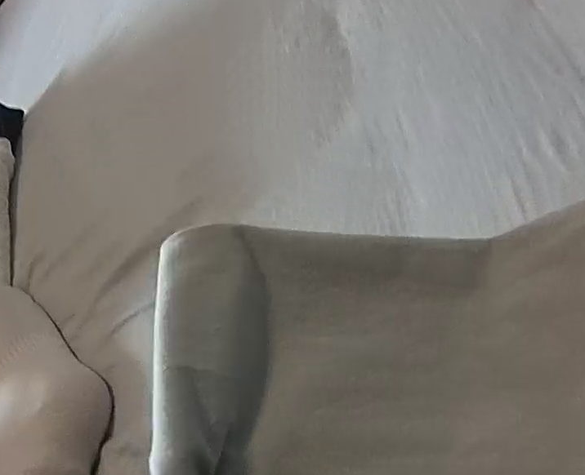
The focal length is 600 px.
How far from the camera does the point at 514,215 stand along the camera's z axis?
240mm

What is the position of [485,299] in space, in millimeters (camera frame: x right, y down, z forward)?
(63, 18, 189)

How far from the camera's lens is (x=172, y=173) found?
40.6cm

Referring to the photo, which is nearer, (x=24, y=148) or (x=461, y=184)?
(x=461, y=184)

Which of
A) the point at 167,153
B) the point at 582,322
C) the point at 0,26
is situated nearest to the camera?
the point at 582,322

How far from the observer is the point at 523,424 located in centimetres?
17.1

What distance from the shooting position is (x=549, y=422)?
0.17 meters

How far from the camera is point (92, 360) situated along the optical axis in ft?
1.28

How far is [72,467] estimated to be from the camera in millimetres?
336

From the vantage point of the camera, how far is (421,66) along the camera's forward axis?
0.30 meters

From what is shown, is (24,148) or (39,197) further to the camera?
(24,148)

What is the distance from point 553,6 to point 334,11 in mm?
146

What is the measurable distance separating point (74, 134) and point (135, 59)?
0.09 meters

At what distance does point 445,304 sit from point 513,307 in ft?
0.07

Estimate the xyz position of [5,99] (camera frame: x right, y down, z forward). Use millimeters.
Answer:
(-383, -205, 760)

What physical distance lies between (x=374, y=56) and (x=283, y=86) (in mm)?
65

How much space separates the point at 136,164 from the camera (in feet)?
1.45

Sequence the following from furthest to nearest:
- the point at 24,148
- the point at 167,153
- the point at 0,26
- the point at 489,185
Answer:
the point at 0,26, the point at 24,148, the point at 167,153, the point at 489,185

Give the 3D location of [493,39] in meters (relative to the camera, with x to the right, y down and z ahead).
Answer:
(0.102, -0.101, 0.282)

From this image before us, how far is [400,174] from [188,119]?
0.625ft

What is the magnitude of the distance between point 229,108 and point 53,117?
28.7 centimetres

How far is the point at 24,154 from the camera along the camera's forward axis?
23.73 inches

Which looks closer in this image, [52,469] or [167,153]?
[52,469]
